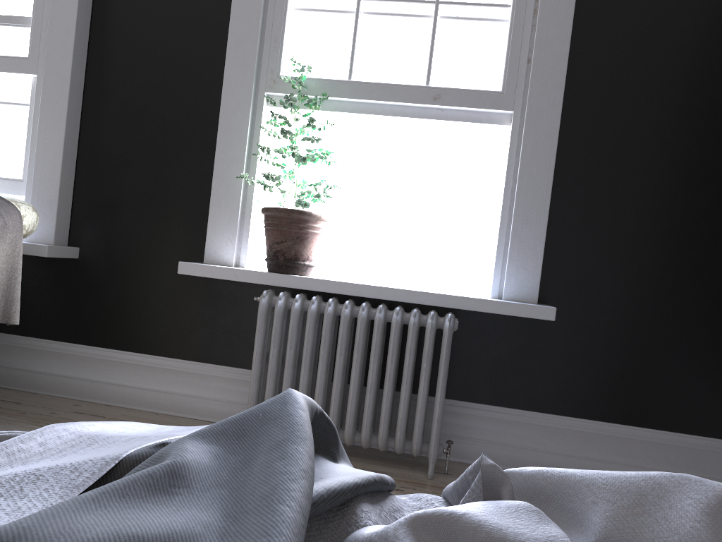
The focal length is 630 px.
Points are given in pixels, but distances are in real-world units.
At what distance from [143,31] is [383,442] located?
2746 millimetres

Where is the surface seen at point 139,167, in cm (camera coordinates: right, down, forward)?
(-132, -69, 373)

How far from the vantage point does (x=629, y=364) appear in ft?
10.9

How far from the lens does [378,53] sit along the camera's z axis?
3413 mm

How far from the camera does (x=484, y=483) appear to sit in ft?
2.68

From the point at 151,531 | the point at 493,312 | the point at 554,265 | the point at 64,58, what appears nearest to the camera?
the point at 151,531

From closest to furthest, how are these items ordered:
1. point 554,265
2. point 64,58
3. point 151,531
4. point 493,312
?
point 151,531, point 493,312, point 554,265, point 64,58

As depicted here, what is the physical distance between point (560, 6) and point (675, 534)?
3.13 m

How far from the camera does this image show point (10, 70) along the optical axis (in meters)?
3.73

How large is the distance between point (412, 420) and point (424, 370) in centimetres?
50

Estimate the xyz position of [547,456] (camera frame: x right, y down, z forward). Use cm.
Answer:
(100, 92, 335)

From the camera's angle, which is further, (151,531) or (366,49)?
(366,49)

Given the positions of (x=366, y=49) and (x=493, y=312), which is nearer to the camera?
(x=493, y=312)

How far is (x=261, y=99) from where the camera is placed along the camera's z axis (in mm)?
3492

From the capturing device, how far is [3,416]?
10.8 ft

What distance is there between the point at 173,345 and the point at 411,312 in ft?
4.88

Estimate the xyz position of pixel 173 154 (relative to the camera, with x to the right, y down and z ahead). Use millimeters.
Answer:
(-1106, -759, 3694)

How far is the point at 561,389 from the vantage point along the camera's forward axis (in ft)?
11.0

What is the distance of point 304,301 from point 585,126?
1.76 metres

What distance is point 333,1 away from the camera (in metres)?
3.45

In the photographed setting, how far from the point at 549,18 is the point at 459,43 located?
0.47m

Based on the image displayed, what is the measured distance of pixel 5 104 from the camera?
12.5ft
